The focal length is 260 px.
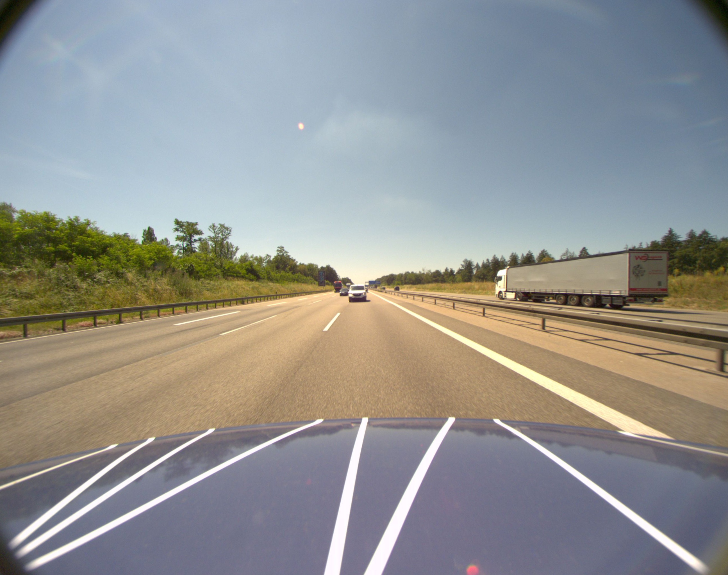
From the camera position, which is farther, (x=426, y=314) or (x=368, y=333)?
(x=426, y=314)

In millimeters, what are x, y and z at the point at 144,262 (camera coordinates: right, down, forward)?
(-19123, -2434, 22105)

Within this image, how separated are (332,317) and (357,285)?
12.9 meters

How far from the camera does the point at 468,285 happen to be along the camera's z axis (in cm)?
6567

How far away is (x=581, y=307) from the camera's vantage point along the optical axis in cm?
1844

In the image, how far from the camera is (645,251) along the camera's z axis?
15.4 metres

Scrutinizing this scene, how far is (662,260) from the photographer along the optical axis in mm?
14596

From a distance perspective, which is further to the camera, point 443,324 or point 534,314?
point 443,324

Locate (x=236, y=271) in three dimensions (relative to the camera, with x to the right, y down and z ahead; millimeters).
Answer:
(-25977, -3756, 51301)

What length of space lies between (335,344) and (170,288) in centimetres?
2186

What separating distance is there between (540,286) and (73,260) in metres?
39.1

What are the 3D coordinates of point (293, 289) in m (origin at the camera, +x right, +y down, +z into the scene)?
(-16.65, -0.18, 59.16)

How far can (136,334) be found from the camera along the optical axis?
10.6 meters

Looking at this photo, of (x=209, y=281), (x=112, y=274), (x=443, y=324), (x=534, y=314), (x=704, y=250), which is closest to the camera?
(x=534, y=314)

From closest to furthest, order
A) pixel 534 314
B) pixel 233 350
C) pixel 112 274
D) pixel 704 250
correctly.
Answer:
pixel 233 350 → pixel 534 314 → pixel 704 250 → pixel 112 274

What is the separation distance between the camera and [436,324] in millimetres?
10040

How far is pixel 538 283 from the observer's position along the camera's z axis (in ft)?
81.3

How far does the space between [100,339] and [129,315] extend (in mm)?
7820

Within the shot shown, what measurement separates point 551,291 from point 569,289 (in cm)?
260

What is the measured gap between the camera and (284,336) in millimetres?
8881

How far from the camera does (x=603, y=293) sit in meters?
18.0

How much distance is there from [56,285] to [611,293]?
34.6 meters
